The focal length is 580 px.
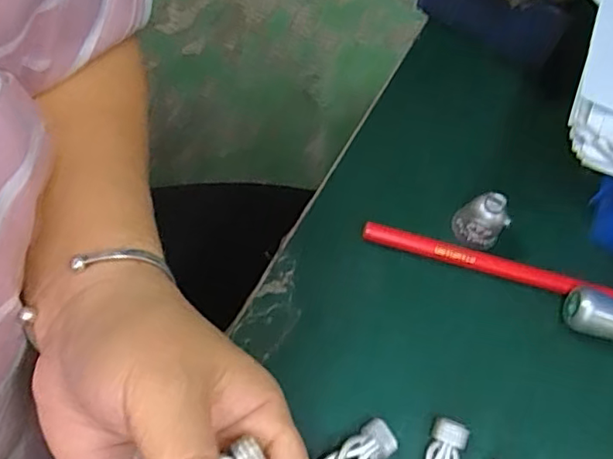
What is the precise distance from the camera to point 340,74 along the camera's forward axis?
130.8 cm

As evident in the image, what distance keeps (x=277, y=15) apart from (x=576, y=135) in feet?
4.335

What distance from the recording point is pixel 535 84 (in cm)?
34.0

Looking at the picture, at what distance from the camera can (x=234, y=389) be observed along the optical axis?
20.7 cm

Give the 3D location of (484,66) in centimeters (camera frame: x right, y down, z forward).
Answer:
(11.1, -10.2, 34.6)

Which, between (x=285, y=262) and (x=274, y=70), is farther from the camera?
(x=274, y=70)

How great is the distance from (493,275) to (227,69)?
1172mm

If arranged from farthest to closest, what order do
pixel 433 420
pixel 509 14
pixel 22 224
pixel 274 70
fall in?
pixel 274 70 > pixel 509 14 > pixel 433 420 > pixel 22 224

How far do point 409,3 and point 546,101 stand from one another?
125.6cm

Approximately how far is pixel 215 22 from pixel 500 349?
1323mm

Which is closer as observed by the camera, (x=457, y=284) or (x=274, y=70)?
(x=457, y=284)

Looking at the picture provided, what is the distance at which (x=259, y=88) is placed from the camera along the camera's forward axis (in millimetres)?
1355

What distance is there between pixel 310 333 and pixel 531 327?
0.109 metres

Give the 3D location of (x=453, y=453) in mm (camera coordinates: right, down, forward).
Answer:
(64, 97, 254)

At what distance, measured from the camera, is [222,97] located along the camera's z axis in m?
1.382

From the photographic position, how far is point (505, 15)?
0.324m

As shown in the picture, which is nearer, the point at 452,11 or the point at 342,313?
the point at 342,313

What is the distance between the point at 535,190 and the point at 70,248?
0.236 metres

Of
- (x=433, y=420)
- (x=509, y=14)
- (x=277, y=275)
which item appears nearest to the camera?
(x=433, y=420)

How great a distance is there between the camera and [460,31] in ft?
1.151

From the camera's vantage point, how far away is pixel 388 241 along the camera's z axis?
0.295 metres

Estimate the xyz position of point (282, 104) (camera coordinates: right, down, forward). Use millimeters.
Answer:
(-56, -295, 1355)

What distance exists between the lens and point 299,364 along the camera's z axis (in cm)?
27.2
